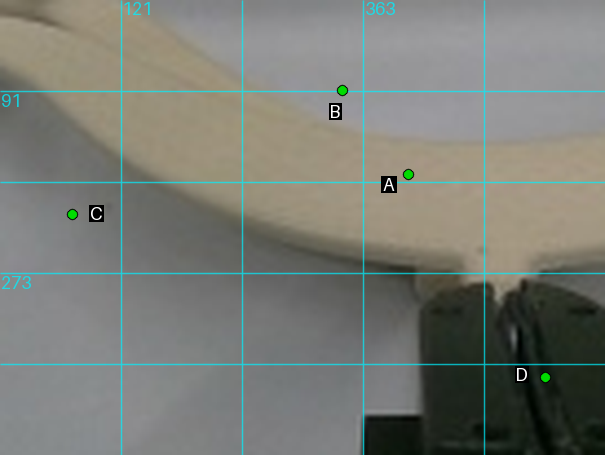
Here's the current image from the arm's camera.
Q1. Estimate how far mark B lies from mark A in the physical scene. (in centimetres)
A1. Estimated: 4.1 centimetres.

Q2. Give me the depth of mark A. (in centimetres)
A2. 11.9 centimetres, roughly.

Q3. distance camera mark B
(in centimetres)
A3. Approximately 15.7 centimetres.

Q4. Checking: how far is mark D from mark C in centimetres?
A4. Roughly 8.9 centimetres in a straight line.

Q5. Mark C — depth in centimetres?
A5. The camera is 15.1 centimetres from mark C.

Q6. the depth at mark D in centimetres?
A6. Depth: 8.4 centimetres.

